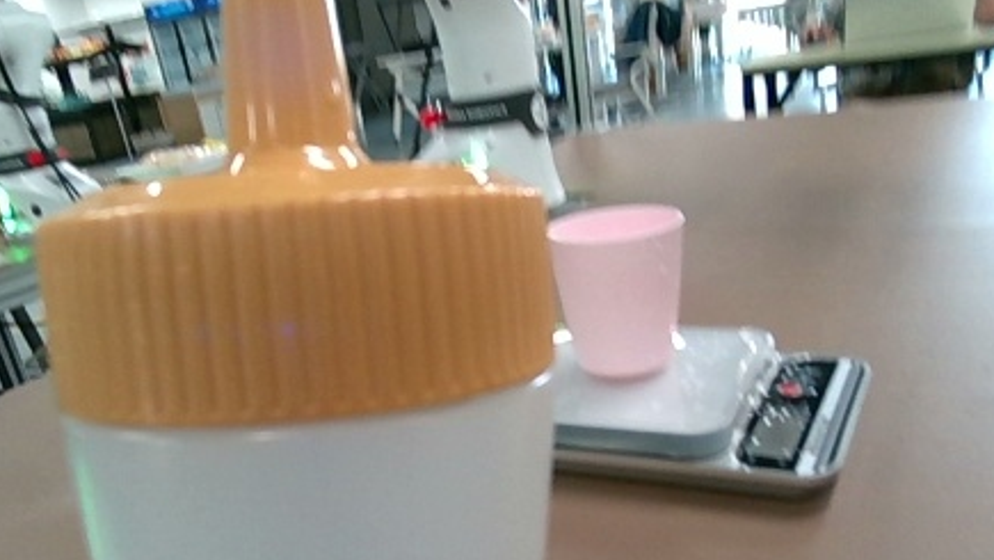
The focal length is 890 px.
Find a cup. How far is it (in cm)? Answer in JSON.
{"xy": [615, 252], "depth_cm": 45.7}
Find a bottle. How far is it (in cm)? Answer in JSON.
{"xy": [302, 339], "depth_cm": 7.0}
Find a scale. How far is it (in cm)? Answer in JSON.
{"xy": [743, 417], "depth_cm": 47.0}
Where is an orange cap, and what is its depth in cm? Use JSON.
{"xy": [316, 282], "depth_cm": 6.9}
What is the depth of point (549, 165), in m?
1.085
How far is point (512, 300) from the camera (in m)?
0.079
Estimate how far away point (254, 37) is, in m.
0.083
